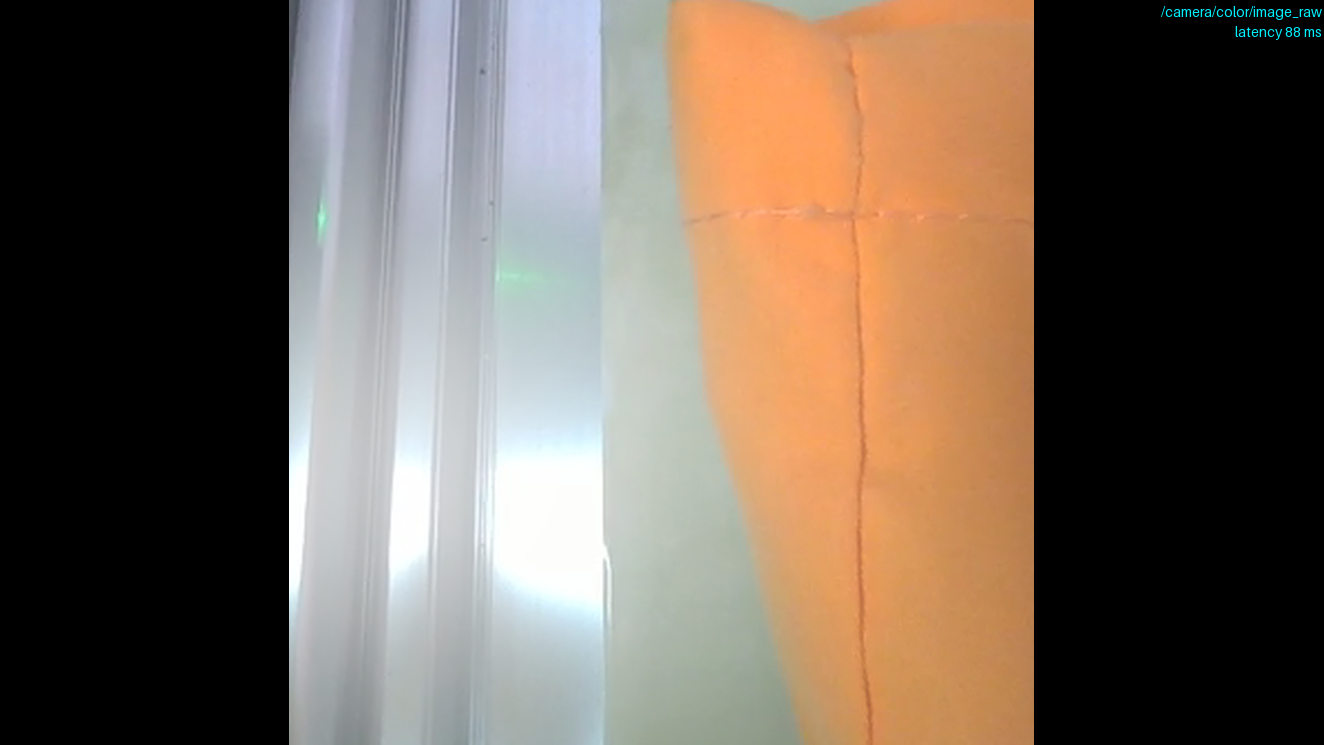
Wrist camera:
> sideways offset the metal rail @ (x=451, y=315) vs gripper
left by 1.9 centimetres
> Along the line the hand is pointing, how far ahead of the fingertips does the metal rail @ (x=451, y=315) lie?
4.3 centimetres
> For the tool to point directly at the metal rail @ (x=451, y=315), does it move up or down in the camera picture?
up
